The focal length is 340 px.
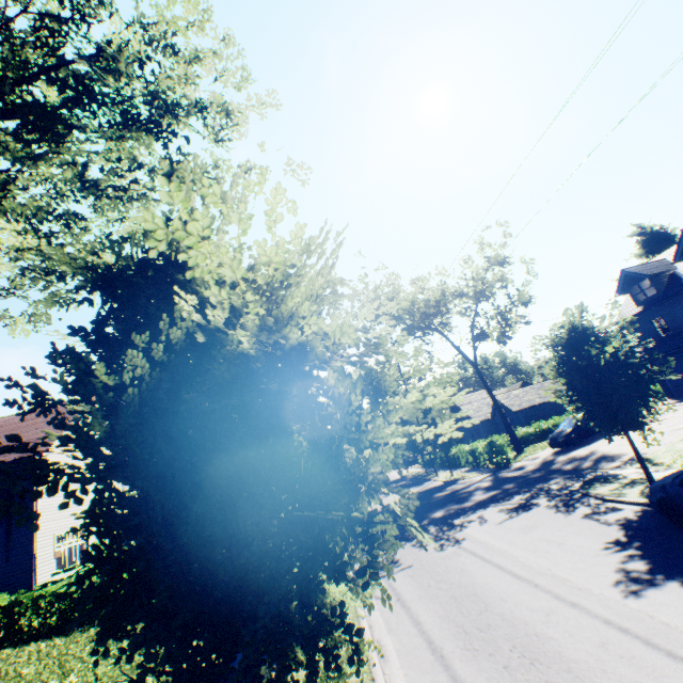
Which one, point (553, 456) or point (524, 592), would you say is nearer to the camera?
point (524, 592)

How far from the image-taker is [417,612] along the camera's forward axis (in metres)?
7.95

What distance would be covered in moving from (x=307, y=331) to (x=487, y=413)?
2017 inches

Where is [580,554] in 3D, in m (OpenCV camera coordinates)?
(5.81, 5.19, 8.32)

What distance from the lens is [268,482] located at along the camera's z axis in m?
2.68

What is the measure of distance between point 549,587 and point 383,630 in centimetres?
370

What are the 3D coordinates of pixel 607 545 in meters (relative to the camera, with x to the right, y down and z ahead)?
(6.50, 4.99, 8.34)

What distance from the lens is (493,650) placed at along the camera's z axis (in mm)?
5867

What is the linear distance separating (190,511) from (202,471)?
87 cm

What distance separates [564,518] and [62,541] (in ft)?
83.4

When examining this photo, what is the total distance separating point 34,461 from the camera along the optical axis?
2.84 metres

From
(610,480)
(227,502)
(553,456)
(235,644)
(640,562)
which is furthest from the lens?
(553,456)

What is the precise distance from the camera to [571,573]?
7566mm

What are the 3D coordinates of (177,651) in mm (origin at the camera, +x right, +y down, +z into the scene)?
(-1237, 2340, 2578)

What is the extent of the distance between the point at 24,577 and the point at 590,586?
917 inches

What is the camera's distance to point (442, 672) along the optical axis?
5.71 meters

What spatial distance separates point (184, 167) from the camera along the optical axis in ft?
12.1

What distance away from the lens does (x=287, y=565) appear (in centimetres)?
219

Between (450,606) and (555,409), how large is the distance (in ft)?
123

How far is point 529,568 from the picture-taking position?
27.5 feet

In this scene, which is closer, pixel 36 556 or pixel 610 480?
pixel 610 480

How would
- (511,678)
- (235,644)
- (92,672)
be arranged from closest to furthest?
1. (235,644)
2. (511,678)
3. (92,672)

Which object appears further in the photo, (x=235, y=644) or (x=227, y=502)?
(x=235, y=644)
